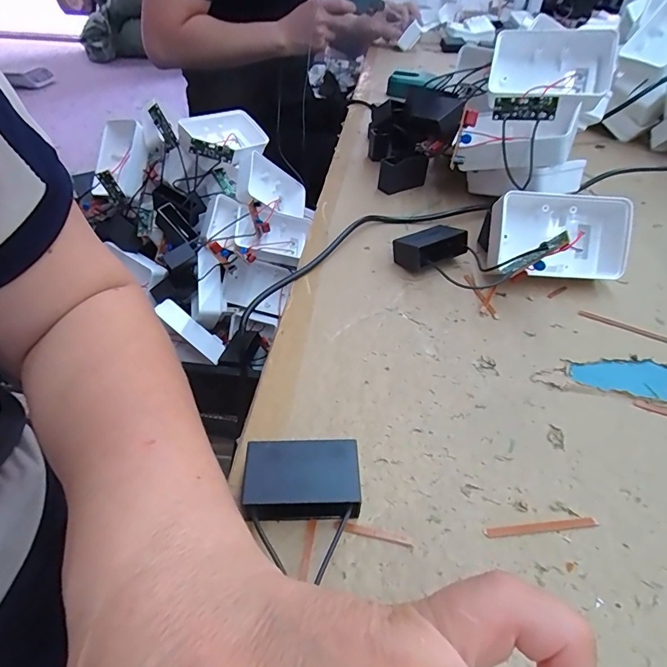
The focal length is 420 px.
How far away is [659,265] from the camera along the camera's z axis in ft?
1.092

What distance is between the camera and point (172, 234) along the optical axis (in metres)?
0.462

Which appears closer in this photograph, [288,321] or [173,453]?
[173,453]

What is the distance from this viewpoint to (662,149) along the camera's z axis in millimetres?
506

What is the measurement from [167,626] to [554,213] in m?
0.332

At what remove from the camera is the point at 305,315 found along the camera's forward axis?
27.1 cm

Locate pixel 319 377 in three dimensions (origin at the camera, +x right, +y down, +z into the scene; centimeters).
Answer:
(-0.8, 2.4, 23.3)

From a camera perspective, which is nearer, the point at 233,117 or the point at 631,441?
the point at 631,441

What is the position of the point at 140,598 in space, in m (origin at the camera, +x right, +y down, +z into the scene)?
(-0.047, 0.065, 0.102)

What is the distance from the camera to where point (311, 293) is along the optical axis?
28.8cm

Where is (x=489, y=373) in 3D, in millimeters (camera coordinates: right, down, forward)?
(89, 23, 240)

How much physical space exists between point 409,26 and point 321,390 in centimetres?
92.9

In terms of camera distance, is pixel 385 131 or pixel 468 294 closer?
pixel 468 294

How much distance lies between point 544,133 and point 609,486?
0.858 feet

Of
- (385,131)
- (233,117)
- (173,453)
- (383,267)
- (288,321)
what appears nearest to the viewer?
(173,453)

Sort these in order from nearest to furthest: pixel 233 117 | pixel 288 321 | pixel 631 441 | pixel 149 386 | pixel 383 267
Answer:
pixel 149 386
pixel 631 441
pixel 288 321
pixel 383 267
pixel 233 117

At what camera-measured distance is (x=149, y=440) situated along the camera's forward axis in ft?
0.487

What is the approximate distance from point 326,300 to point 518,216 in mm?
158

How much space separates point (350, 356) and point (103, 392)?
0.128m

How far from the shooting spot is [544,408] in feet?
0.734

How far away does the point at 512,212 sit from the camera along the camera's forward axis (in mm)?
306

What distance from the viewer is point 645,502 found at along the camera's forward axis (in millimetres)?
188

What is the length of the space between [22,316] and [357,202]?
0.278m
